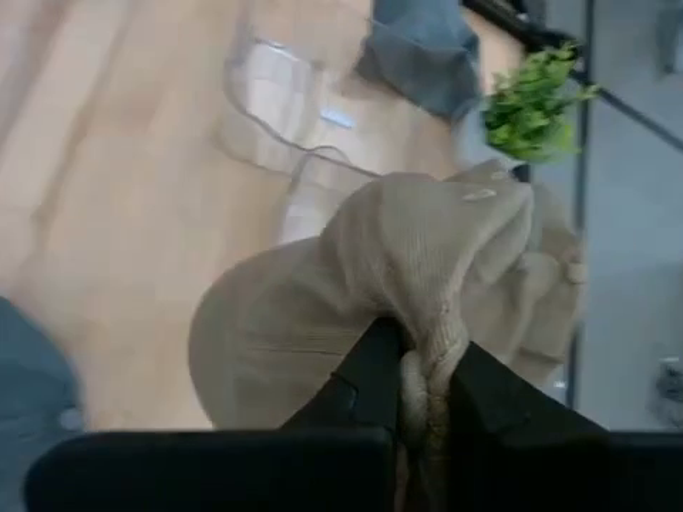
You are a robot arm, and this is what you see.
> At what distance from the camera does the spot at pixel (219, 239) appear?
The spot at pixel (219, 239) sits about 44.9cm away.
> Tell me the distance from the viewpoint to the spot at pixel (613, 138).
Roughly 219.2cm.
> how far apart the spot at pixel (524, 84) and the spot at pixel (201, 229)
roughly 37.5cm
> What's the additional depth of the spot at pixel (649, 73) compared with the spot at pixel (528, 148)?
The spot at pixel (649, 73) sits 194.1cm further back.
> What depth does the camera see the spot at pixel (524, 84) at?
It's roughly 49.4cm from the lens.
